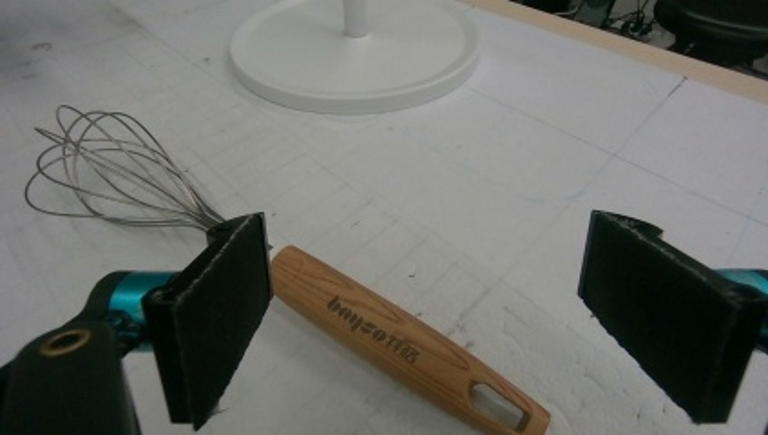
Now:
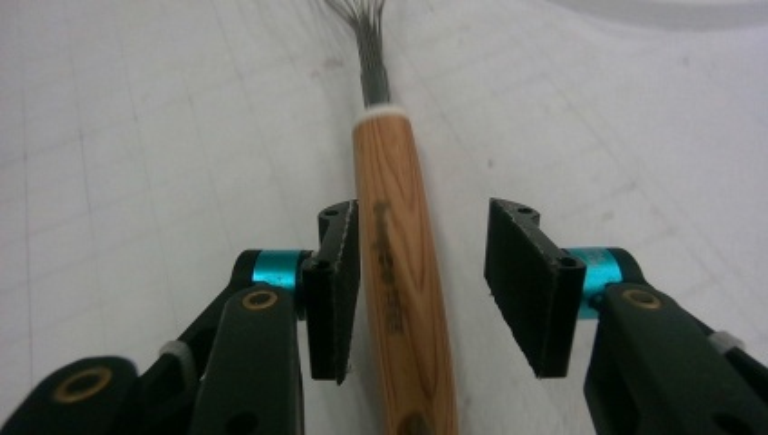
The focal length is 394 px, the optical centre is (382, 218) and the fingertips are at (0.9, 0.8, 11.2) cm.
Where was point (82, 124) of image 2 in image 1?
out of view
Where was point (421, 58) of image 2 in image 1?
[217, 162]
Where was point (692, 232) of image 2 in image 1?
[407, 219]
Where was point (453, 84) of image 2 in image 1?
[242, 172]
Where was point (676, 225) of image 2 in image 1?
[397, 217]
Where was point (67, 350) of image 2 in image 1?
out of view
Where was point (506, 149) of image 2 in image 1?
[283, 202]
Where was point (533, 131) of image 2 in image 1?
[301, 187]
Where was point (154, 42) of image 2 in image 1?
out of view
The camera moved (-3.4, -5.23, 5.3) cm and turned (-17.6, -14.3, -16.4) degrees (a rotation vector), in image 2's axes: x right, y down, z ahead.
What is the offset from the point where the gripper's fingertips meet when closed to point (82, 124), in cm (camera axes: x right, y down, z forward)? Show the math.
In image 1: out of view, so can't triangulate
Estimated depth ~ 16.9 cm
Right of the camera = (x - centre x) * depth / focal length = (82 - 382) * 16.9 / 394 = -12.9 cm
Down from the camera = (y - centre y) * depth / focal length = (124 - 218) * 16.9 / 394 = -4.0 cm
Offset = (right, down, depth) - fingertips = (-12.9, -4.0, 16.9) - (0.9, 0.8, 11.2) = (-13.8, -4.8, 5.7) cm
Between the fingers? no
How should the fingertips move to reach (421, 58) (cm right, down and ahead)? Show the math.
In image 1: (217, 162)
Lens distortion: small
Corrected for the turn = (217, 162) rotated by (17.6, 14.3, 16.4) degrees = (352, 4)
Shift in x = 352 - 421 = -69 px
Pixels from centre = 352 - 382 = -30 px
Depth = (focal length * move right - pixels from centre * move ahead) / shift = (394 * (-3.4) - (-30) * 5.3) / (-69) = (-1339.6 - (-159)) / (-69) = -1180.6 / (-69) = 17.1 cm
Right of the camera = (x - centre x) * depth / focal length = (421 - 382) * 17.1 / 394 = 1.7 cm
Down from the camera = (y - centre y) * depth / focal length = (58 - 218) * 17.1 / 394 = -6.9 cm
Offset = (right, down, depth) - fingertips = (1.7, -6.9, 17.1) - (0.9, 0.8, 11.2) = (0.8, -7.7, 5.9) cm
Between the fingers? no
